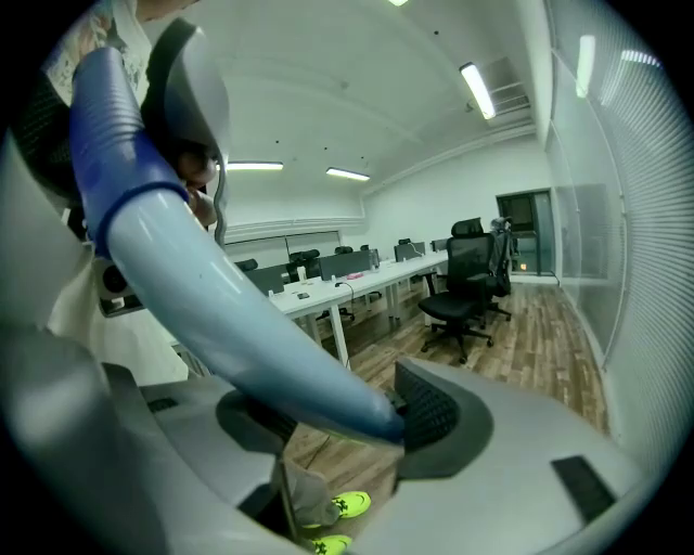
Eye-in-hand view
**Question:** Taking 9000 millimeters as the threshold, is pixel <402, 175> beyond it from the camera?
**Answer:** no

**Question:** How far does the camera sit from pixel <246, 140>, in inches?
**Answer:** 90.3 inches

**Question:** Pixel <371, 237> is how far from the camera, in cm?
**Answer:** 554.4 centimeters

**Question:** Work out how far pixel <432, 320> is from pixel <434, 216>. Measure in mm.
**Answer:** 3014 millimeters

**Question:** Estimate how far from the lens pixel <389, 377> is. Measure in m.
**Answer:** 1.250 meters

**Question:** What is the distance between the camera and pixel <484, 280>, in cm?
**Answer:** 105.2 centimeters

